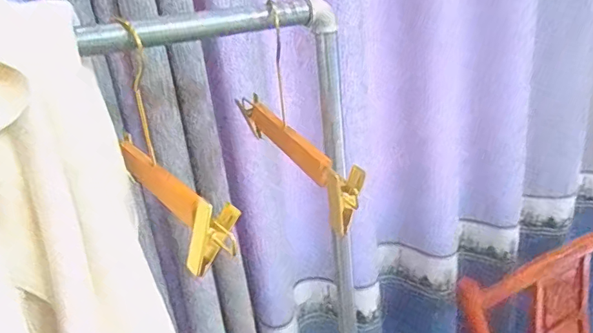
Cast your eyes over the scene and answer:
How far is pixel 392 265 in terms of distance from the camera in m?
1.042

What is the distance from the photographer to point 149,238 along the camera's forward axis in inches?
25.72

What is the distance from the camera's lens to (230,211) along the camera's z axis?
374mm

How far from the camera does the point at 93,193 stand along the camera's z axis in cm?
37.7

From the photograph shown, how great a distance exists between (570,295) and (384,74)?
0.659 metres

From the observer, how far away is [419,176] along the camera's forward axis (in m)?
0.976

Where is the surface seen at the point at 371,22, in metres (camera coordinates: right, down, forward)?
(0.140, -0.267, 0.858)

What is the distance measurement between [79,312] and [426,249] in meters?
0.748

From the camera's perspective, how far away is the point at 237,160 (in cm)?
70.5

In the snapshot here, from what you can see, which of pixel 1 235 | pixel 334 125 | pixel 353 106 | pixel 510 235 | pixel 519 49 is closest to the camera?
pixel 1 235

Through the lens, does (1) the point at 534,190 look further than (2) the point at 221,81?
Yes

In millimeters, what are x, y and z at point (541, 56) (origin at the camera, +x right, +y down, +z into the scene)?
(553, -249, 1034)

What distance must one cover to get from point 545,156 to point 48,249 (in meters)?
1.129

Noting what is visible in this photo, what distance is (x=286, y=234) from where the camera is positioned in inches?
31.63

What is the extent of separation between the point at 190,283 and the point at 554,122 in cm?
94.3

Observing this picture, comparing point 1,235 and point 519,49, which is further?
point 519,49

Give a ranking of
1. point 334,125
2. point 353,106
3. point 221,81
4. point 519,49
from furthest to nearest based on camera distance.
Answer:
point 519,49 → point 353,106 → point 221,81 → point 334,125

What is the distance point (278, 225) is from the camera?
0.774 meters

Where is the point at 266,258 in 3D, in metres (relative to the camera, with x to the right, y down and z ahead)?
(-0.050, 0.155, 0.778)

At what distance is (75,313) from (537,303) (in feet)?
3.050

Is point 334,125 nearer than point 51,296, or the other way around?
point 51,296

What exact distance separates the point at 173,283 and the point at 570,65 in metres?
1.016

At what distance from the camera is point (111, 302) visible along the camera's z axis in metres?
0.393
